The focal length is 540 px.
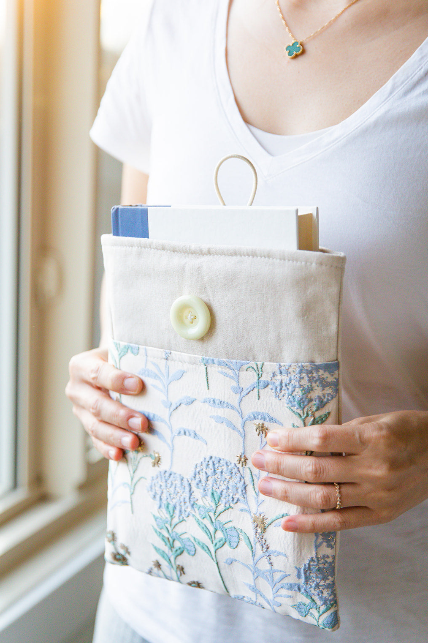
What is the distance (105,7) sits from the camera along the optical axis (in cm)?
113

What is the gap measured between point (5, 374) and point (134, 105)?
638 mm

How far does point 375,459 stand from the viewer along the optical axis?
1.59ft

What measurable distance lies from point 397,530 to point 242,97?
1.73ft

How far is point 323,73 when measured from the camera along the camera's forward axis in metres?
0.60

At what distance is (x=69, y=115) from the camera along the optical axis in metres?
1.07

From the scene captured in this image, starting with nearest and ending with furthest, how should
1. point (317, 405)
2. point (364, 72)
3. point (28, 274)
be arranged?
point (317, 405)
point (364, 72)
point (28, 274)

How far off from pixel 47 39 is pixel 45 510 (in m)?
0.97

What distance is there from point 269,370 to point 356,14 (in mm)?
423

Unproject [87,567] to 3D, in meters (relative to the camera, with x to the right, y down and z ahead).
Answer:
(-0.26, 0.50, 1.09)

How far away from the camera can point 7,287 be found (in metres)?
1.08

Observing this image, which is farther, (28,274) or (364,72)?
(28,274)

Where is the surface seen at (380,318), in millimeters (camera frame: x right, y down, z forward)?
(175, -3, 563)

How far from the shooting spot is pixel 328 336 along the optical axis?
47cm

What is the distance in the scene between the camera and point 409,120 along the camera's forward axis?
20.7 inches

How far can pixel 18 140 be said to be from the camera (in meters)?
1.04

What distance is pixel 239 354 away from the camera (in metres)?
0.49

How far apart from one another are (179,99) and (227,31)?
0.11 m

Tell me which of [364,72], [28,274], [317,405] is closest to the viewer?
[317,405]

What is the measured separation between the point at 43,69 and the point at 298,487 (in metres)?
0.95

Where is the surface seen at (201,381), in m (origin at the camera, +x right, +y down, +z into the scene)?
(-0.01, 0.06, 0.51)

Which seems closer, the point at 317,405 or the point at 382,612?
the point at 317,405

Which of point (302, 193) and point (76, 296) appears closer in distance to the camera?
point (302, 193)
